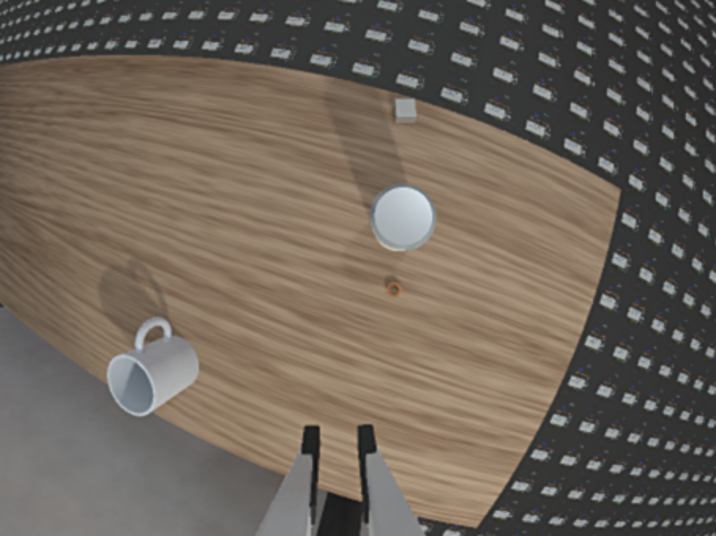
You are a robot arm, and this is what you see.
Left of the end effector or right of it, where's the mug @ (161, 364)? It's left for the mug @ (161, 364).
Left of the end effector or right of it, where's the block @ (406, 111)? It's right for the block @ (406, 111).
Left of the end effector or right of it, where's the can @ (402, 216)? It's right for the can @ (402, 216).
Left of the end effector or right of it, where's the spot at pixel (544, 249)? It's right for the spot at pixel (544, 249).
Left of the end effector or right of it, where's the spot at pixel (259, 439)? It's left for the spot at pixel (259, 439).
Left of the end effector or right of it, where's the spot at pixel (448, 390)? It's right for the spot at pixel (448, 390).
